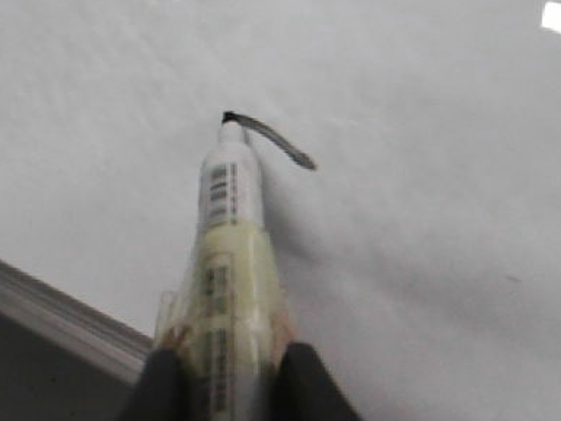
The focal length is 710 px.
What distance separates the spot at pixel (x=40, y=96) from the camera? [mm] About 215 millimetres.
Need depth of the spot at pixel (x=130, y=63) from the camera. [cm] About 19.7 centimetres.
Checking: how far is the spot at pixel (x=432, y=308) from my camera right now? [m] About 0.182 metres.
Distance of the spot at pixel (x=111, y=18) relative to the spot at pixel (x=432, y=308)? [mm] About 115 millimetres.
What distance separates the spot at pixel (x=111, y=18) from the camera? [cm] About 19.5 centimetres.
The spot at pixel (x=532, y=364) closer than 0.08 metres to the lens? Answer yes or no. No.
